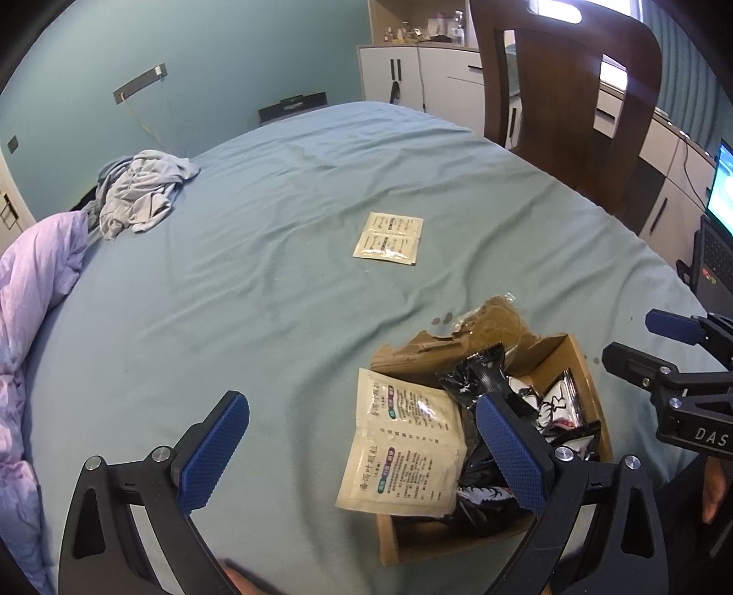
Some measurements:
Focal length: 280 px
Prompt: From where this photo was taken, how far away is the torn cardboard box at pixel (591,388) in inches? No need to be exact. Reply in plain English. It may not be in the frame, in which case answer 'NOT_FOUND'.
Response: It's 6 inches away.

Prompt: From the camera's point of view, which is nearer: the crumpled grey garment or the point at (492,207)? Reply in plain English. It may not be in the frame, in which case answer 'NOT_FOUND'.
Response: The point at (492,207), it seems.

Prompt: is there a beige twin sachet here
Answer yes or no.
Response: yes

